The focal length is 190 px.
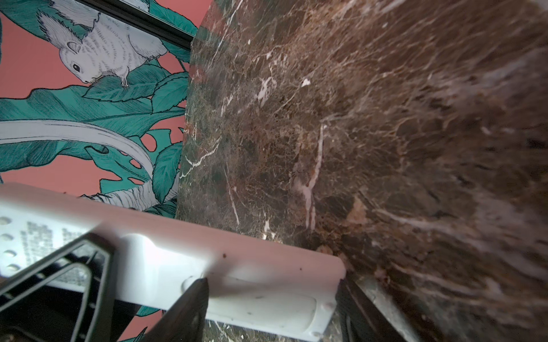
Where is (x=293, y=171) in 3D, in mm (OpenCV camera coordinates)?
(18, -4, 158)

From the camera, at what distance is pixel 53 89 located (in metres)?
0.423

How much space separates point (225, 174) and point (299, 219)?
154mm

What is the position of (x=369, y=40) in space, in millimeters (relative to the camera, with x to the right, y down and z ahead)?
(58, -76, 113)

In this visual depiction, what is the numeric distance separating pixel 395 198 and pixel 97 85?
64.5 centimetres

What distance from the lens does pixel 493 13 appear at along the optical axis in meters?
0.074

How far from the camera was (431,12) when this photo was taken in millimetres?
90

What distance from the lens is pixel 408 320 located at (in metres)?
0.088

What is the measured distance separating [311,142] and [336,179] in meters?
0.035

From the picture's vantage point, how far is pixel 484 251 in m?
0.071

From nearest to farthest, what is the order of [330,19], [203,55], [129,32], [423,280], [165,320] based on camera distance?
[165,320]
[423,280]
[330,19]
[203,55]
[129,32]

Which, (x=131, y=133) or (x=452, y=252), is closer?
(x=452, y=252)

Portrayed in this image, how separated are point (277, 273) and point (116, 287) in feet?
0.273

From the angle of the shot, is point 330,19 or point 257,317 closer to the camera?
point 257,317

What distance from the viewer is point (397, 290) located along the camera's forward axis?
0.092 meters

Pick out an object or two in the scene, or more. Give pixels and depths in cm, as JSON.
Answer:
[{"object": "table", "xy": [385, 118], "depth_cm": 10.3}]

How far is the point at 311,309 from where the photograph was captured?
101mm

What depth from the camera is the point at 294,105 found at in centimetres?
16.3
